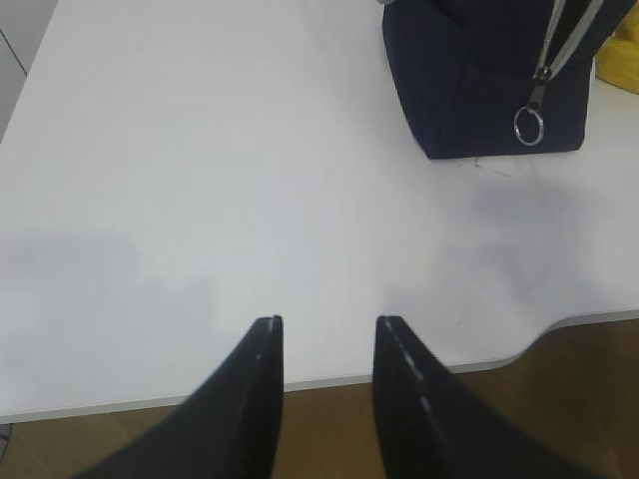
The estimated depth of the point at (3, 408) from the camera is 0.343 meters.
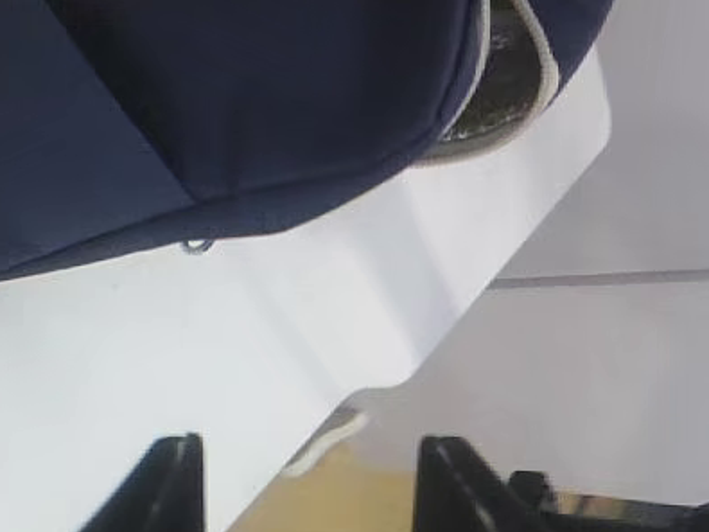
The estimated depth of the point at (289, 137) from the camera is 0.200 meters.
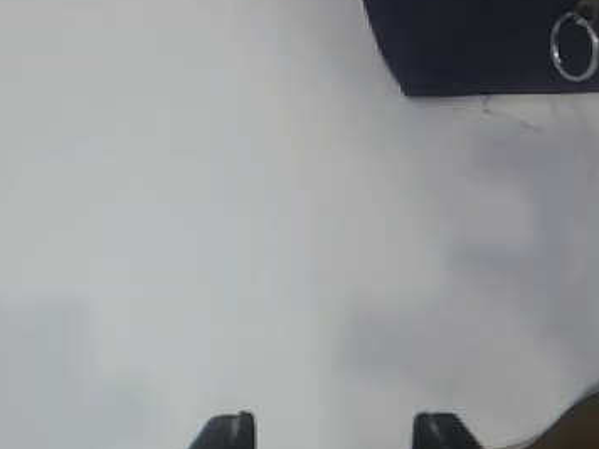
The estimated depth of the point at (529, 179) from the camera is 0.407 meters.
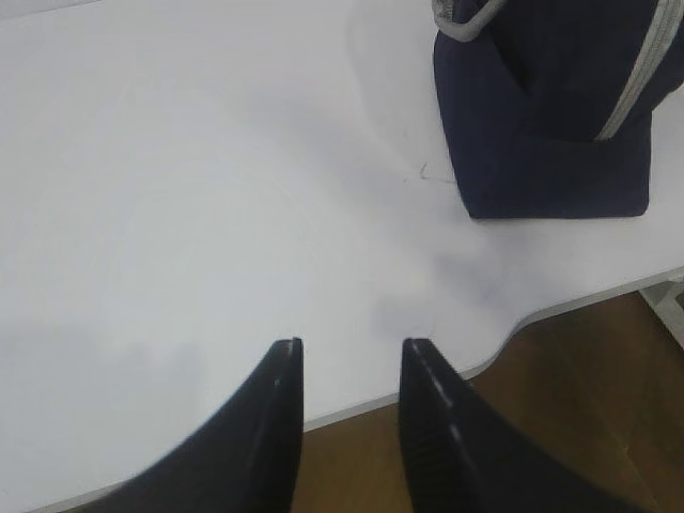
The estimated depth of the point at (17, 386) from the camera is 0.378 meters.
